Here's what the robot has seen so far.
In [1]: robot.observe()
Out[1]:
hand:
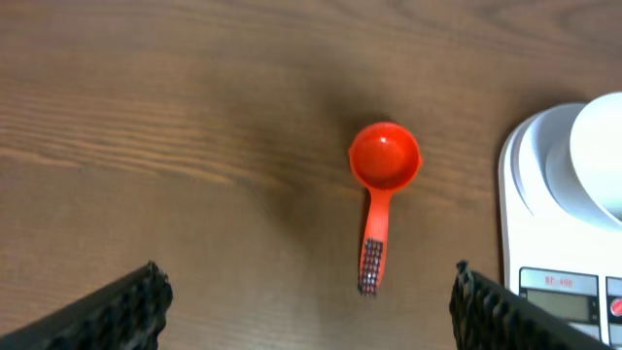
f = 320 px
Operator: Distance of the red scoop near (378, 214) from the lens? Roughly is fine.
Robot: 28 centimetres
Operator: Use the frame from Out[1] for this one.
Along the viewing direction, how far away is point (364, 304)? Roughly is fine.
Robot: 28 centimetres
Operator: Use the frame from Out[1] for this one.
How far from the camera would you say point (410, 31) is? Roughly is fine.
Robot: 37 centimetres
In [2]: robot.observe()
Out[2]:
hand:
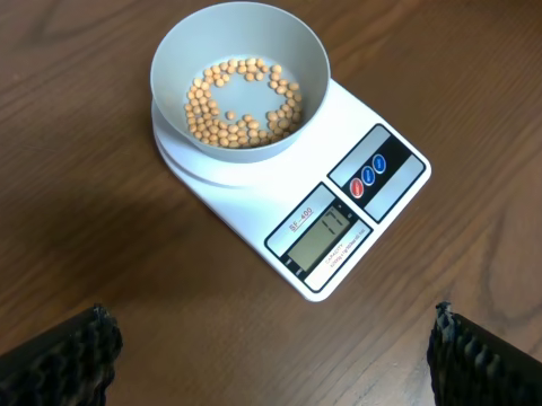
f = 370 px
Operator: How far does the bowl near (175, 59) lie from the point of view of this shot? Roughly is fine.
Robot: 26 centimetres
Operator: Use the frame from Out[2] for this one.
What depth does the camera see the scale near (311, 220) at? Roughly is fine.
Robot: 28 centimetres
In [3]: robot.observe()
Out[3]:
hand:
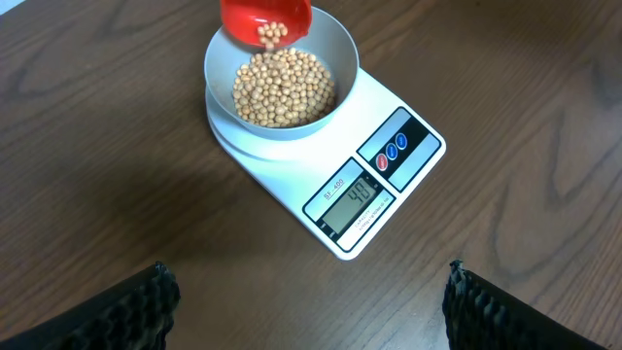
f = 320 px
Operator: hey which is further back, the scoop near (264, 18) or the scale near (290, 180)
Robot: the scale
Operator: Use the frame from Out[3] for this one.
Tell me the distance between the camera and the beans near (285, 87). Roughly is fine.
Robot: 27 centimetres
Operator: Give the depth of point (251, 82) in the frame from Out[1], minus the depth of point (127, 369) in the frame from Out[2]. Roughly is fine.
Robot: 9 centimetres
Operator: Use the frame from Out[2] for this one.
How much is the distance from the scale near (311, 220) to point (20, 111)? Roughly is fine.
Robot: 28 centimetres
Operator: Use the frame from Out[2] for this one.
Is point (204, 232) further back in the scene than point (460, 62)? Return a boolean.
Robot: false
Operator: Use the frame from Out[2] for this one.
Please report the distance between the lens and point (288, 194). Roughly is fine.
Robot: 28 centimetres
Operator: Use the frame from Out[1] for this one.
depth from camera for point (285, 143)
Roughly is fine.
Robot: 33 centimetres
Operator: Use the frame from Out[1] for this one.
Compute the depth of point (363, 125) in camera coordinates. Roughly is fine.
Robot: 33 centimetres
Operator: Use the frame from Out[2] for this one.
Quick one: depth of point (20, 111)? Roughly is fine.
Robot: 33 centimetres
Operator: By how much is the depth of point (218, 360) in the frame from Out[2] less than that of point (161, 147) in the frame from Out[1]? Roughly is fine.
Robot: 6 centimetres
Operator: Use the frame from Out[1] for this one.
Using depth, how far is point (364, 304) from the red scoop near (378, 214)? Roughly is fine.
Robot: 8 centimetres
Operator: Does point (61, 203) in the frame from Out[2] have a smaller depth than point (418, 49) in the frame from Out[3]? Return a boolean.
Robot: true
